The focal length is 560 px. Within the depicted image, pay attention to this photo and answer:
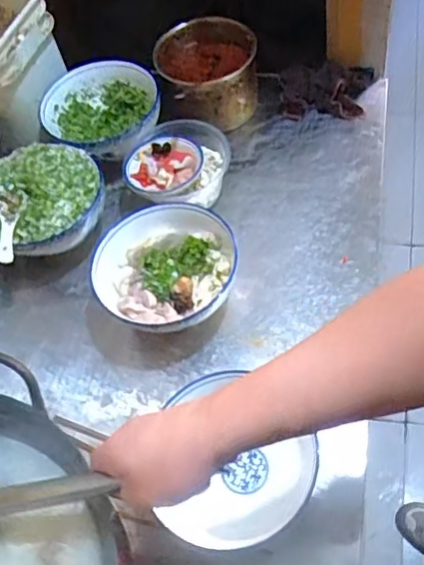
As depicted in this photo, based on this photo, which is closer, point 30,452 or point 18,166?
point 30,452

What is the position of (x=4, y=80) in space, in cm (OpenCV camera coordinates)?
(-32.5, -32.2, 96.7)

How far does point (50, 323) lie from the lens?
0.886 m

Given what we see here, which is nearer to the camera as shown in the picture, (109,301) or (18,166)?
(109,301)

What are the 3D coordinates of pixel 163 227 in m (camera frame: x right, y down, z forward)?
(-0.067, -0.080, 0.833)

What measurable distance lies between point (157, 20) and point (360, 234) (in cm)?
63.3

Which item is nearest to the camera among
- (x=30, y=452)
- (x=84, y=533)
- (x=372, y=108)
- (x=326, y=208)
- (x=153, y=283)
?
(x=84, y=533)

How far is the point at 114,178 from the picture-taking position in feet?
3.270

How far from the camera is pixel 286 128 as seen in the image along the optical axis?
102.2 centimetres

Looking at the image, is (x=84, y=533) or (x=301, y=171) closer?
(x=84, y=533)

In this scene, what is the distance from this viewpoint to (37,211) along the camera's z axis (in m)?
0.846

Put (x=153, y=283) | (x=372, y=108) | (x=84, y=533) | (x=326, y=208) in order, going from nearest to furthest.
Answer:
1. (x=84, y=533)
2. (x=153, y=283)
3. (x=326, y=208)
4. (x=372, y=108)

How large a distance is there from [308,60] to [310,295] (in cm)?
60.9

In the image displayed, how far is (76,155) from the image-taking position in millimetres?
909

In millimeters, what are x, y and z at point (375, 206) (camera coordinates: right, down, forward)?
(271, -126, 896)

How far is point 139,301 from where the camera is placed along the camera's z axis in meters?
0.776

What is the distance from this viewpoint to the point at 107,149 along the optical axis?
962 millimetres

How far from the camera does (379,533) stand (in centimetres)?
129.2

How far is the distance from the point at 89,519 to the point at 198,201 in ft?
1.753

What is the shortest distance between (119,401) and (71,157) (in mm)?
384

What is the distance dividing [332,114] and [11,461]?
0.766 metres

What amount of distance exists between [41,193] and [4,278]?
0.553ft

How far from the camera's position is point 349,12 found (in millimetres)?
992
